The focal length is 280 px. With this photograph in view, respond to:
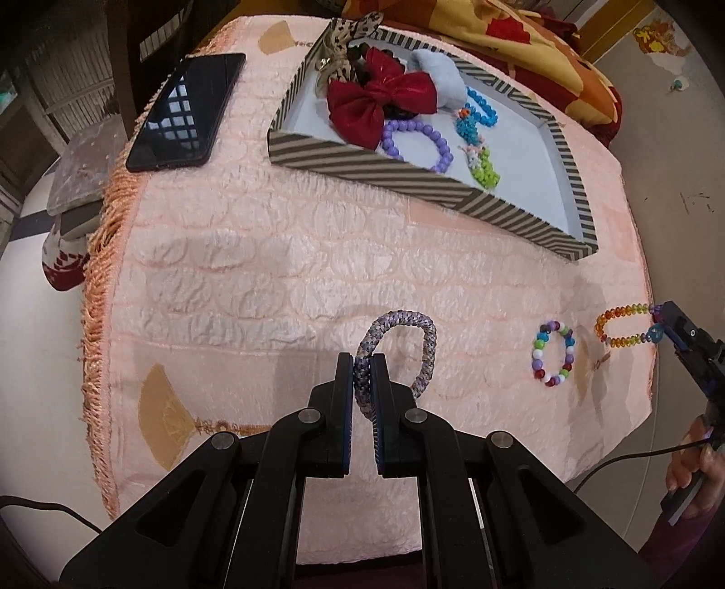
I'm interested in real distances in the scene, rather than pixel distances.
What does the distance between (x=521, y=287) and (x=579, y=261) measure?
0.130 m

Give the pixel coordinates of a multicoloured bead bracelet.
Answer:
(554, 352)

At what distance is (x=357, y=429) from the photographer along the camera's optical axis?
0.159 m

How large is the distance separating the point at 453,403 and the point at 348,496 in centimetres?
9.7

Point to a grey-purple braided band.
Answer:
(398, 345)

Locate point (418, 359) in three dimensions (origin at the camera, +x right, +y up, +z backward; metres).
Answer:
(0.039, -0.042, -0.179)

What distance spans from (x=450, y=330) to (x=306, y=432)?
0.143m

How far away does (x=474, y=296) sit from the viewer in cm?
20.0

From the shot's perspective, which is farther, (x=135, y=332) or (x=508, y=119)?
(x=508, y=119)

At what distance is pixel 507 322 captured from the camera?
0.671 ft

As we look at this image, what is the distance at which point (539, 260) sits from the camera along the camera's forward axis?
0.759ft

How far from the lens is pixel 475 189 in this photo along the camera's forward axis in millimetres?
176

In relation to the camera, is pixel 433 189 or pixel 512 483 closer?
pixel 512 483

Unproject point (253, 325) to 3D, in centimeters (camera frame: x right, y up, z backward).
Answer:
(-6.2, -1.7, -15.7)

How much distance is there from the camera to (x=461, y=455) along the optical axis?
60mm

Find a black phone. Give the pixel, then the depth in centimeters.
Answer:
(189,110), 16.3 centimeters

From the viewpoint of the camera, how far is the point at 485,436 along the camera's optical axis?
180 mm

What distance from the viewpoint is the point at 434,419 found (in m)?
0.076

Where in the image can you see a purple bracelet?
[419, 146]

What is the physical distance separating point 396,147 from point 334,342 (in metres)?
0.165

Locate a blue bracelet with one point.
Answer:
[483,105]

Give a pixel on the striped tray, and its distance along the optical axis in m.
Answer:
(362, 160), 0.167 m

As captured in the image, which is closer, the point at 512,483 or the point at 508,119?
the point at 512,483
